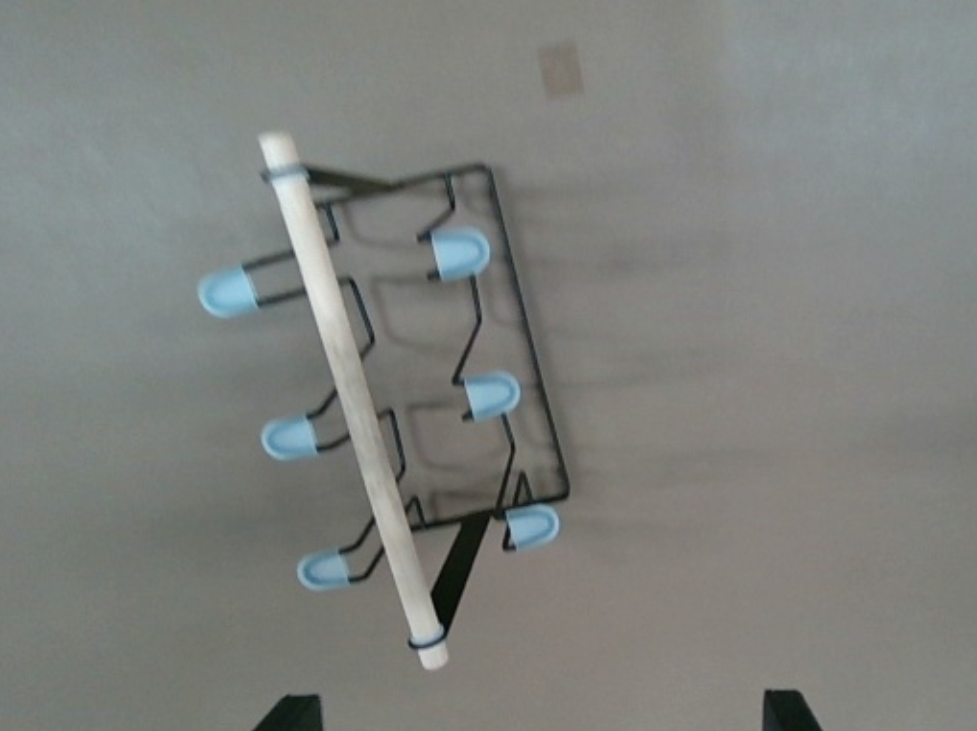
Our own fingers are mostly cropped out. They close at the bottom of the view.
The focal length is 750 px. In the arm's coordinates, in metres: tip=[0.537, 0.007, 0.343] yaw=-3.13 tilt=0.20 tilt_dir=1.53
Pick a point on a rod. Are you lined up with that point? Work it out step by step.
Rod: pixel (350, 401)
Going straight down, the gripper lands at: (582, 369)
Gap right in the image ~ -0.093 m
Gap up in the image ~ 0.028 m, after correcting for the viewing angle (in raw pixels, the point is below the landing spot)
Image right, in the arm's axes = (cos(yaw), sin(yaw)) = (cos(-3.13), sin(-3.13)) = (-1.000, -0.012)
Image up, in the arm's axes = (-sin(yaw), cos(yaw)) = (0.012, -1.000)
Move = gap right * image right + gap up * image up = -0.093 * (-1.000, -0.012) + 0.028 * (0.012, -1.000) = (0.093, -0.027) m
New position = tip + move = (0.537, 0.007) + (0.093, -0.027) = (0.630, -0.020) m
Length of the move = sqrt(0.093**2 + (-0.027)**2) = 0.097 m
Lined up (within 0.02 m)? 0.097 >= 0.02, so no
